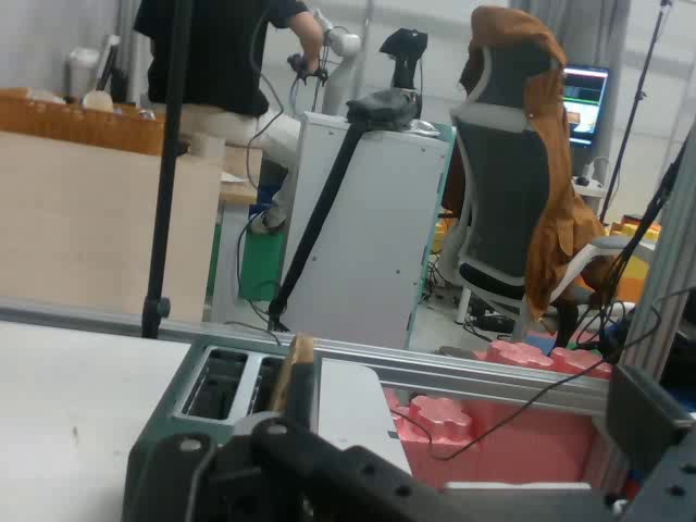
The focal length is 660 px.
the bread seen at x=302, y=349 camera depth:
1.7 feet
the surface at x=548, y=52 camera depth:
5.4 feet
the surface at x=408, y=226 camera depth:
4.4 feet
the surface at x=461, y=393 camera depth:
4.0 feet
